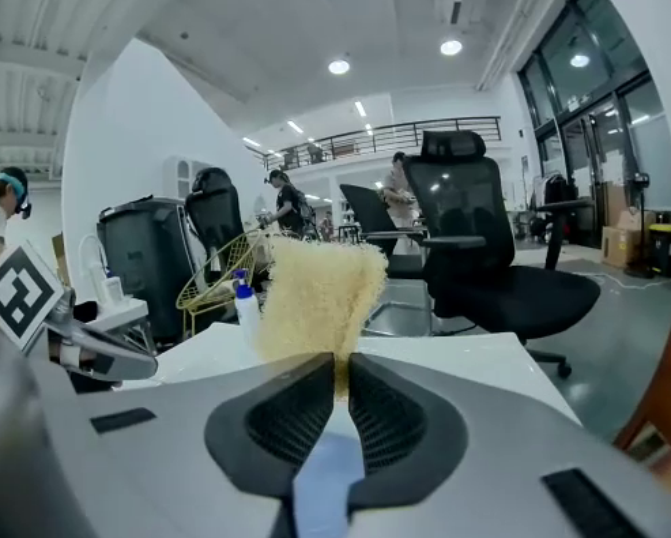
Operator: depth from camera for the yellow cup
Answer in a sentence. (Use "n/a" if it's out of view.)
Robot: n/a
Operator: Locate the sponge with one point. (Use "n/a" if it's out of view.)
Robot: (316, 294)
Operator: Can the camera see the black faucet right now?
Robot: No
